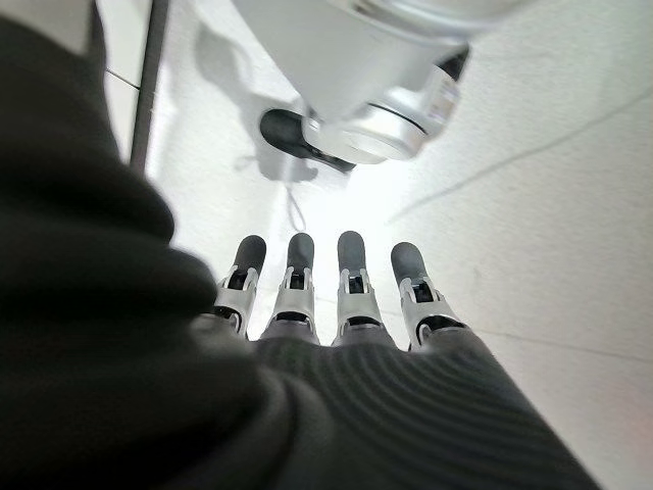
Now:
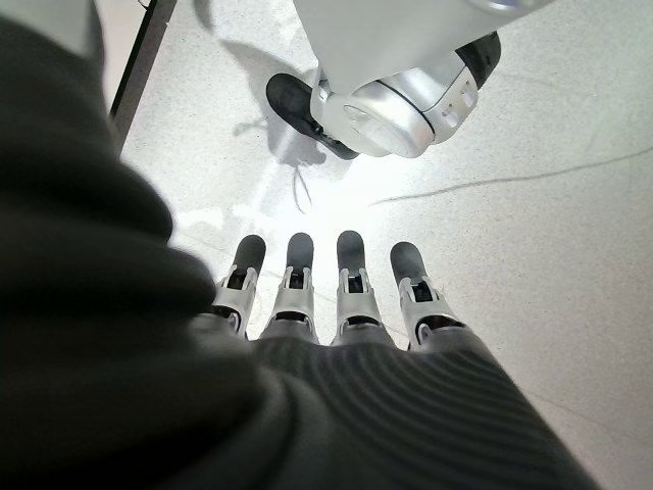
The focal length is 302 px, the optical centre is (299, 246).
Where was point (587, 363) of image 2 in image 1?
[642, 309]
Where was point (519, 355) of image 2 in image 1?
[571, 318]
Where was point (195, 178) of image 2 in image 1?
[213, 224]
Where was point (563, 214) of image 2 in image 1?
[575, 168]
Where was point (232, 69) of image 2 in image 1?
[223, 119]
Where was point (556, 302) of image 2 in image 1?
[593, 256]
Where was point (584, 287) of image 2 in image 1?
[617, 234]
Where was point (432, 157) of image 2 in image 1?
[429, 148]
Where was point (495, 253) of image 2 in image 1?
[517, 223]
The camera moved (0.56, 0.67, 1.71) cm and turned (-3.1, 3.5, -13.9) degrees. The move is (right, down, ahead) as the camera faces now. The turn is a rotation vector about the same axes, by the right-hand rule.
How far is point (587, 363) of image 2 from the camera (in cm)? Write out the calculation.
Match in image 1: (642, 309)
Lens distortion: too large to triangulate
Estimated depth ~ 54.4 cm
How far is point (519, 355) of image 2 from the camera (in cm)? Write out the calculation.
Match in image 1: (571, 318)
Lens distortion: small
Corrected for the turn = (571, 318) rotated by (3.1, -3.5, 13.9) degrees = (514, 355)
Parallax in x = 514 - 519 = -5 px, too small to triangulate
Estimated depth ~ 54.5 cm
